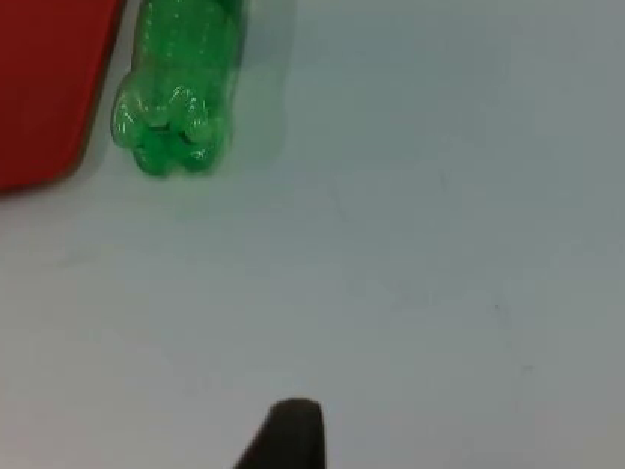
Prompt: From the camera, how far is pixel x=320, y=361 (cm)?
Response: 43.7 centimeters.

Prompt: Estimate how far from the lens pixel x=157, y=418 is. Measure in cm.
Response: 42.5 centimeters.

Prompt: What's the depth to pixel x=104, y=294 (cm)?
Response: 47.1 centimeters.

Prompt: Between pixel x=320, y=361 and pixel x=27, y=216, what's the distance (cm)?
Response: 18.6 centimeters.

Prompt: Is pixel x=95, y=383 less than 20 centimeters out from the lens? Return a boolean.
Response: False

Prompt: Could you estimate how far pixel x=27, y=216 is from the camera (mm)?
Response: 508 millimeters.

